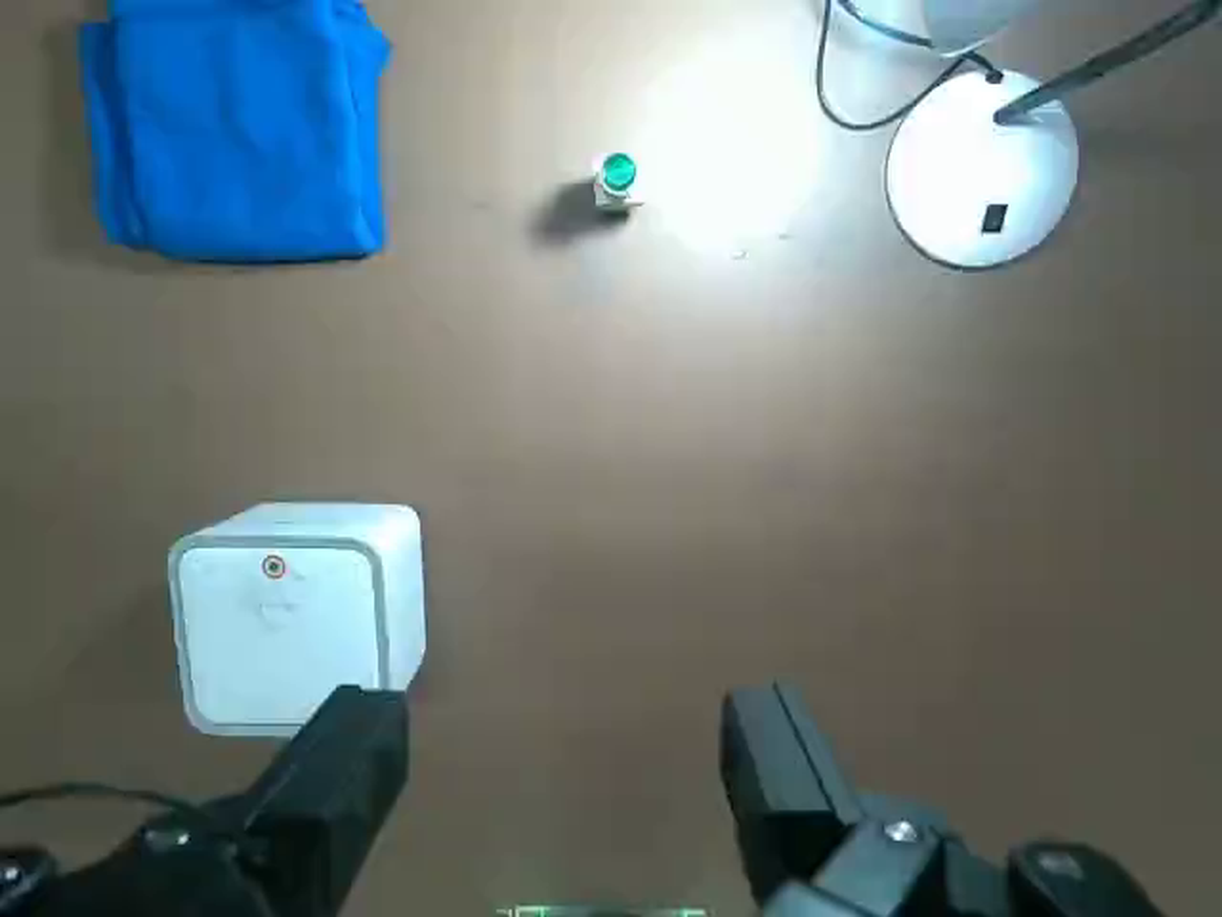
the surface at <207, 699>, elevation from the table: 0.121 meters.
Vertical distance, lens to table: 0.588 meters.
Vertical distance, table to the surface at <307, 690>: 0.122 meters.
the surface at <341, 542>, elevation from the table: 0.116 meters.
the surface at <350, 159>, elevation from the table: 0.029 meters.
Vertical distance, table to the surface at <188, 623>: 0.120 meters.
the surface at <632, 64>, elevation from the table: 0.000 meters.
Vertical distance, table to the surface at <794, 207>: 0.000 meters.
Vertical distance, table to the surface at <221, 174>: 0.032 meters.
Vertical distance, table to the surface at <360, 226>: 0.024 meters.
